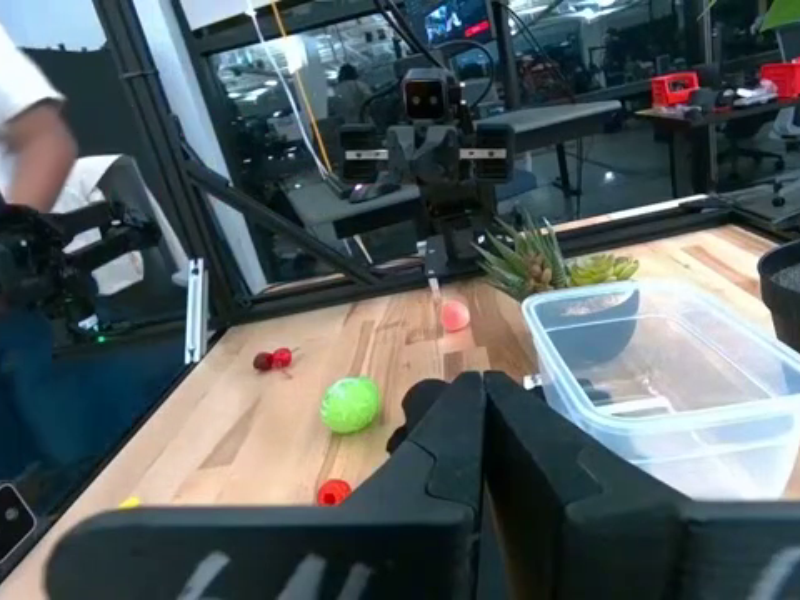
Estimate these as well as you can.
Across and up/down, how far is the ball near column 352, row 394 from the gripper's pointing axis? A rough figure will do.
8 cm to the left, 17 cm down.
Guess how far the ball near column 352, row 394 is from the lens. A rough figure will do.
Around 45 cm.
